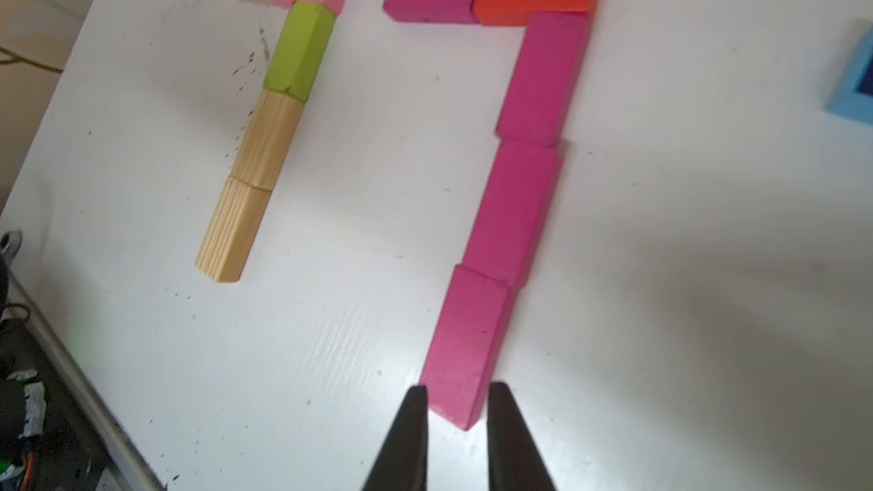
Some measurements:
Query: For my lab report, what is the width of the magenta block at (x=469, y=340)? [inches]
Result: I'd put it at 1.2 inches.
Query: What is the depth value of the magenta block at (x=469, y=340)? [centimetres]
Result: I'd say 17.7 centimetres.
